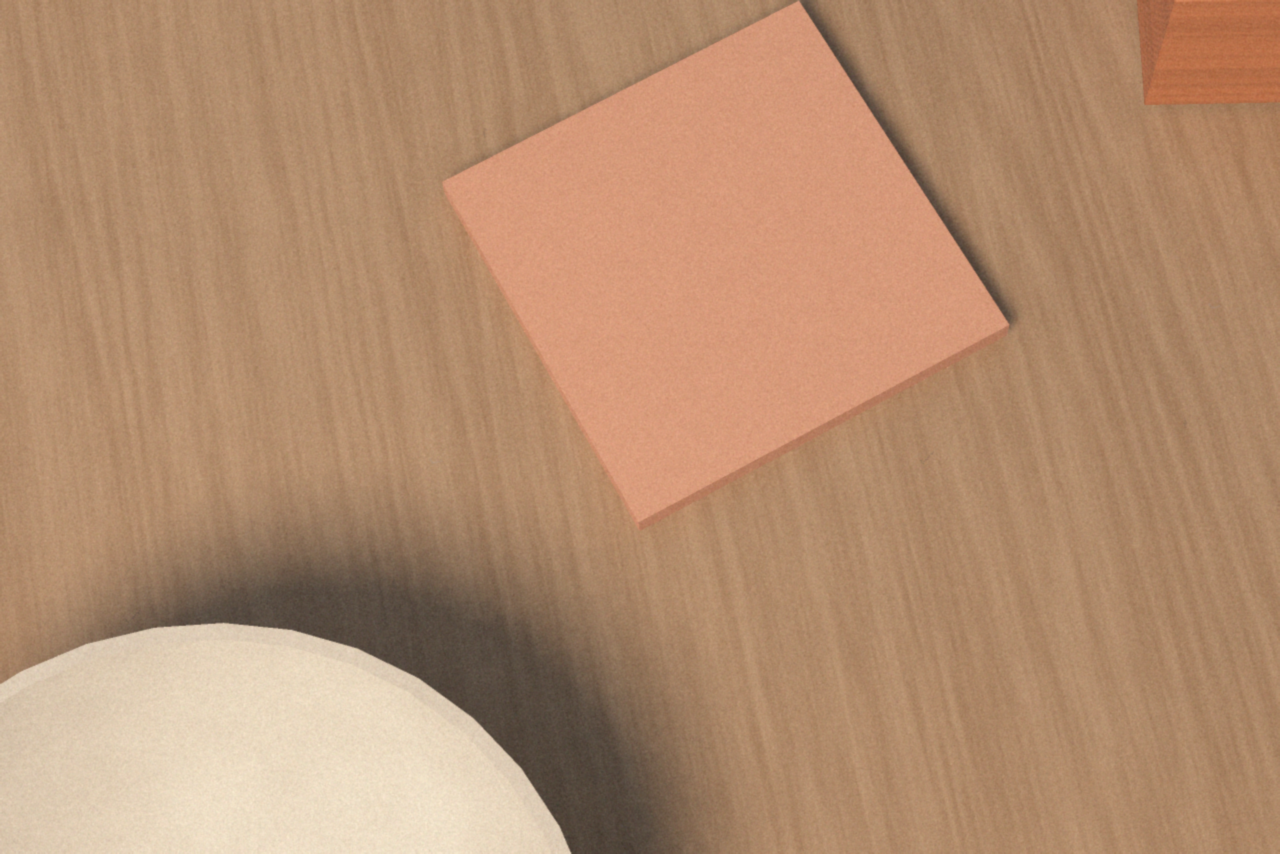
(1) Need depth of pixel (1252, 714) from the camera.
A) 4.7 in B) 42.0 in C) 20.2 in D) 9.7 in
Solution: C)
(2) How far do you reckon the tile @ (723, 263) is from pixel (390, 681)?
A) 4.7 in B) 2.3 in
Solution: A)
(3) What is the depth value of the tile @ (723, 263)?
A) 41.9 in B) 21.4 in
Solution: B)
